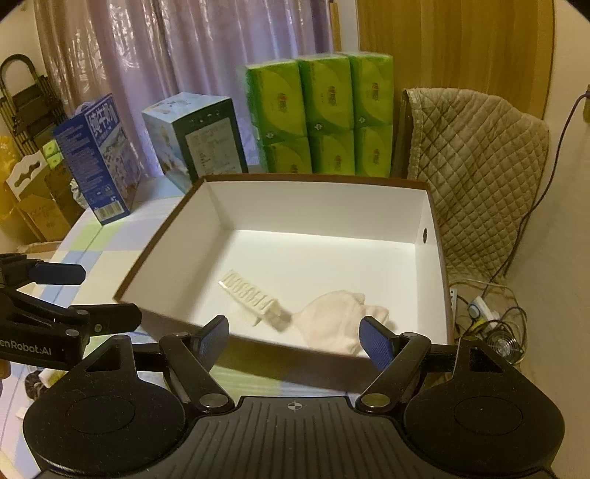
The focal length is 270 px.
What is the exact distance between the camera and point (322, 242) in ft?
1.460

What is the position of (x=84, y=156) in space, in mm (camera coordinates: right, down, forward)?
(-455, -215, 444)

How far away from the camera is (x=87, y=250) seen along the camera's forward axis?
520 millimetres

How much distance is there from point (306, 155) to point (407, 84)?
0.280 metres

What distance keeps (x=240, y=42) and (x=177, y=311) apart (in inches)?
53.27

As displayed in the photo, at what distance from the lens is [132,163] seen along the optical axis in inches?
25.98

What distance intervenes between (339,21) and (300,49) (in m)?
0.521

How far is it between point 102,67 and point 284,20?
3.609 feet

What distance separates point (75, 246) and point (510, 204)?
3.667 ft

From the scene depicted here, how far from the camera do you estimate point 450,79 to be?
1.423 ft

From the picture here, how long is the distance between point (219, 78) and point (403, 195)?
1294 mm

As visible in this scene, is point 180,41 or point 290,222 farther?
point 180,41

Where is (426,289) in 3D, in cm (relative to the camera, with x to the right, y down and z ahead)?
(16.0, 4.1, 30.5)

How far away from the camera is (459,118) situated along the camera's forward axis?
45.4cm

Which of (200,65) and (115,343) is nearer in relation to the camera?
(115,343)

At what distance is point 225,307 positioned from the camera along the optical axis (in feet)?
1.257

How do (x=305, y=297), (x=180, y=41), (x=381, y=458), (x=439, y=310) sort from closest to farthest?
(x=381, y=458)
(x=439, y=310)
(x=305, y=297)
(x=180, y=41)

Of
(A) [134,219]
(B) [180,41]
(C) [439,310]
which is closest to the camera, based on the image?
(C) [439,310]

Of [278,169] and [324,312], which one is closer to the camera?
[324,312]

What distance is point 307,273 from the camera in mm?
408

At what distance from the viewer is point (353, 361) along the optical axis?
0.655ft

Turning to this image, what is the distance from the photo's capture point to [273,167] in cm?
46.3

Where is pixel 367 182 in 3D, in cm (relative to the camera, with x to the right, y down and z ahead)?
(10.0, -9.9, 35.6)
